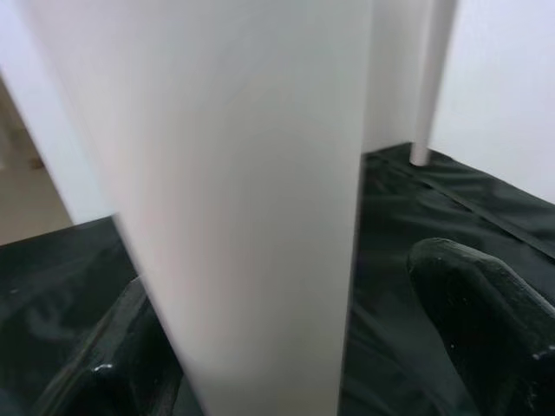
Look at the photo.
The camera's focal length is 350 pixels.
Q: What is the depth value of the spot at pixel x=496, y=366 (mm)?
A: 65 mm.
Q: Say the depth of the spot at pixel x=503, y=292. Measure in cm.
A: 6.6 cm.
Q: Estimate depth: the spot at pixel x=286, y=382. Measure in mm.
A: 72 mm.
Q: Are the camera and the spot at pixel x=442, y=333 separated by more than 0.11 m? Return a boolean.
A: False
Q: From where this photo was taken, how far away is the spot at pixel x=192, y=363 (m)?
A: 0.068 m.
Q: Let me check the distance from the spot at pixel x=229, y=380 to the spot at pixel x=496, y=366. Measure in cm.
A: 5.0 cm.
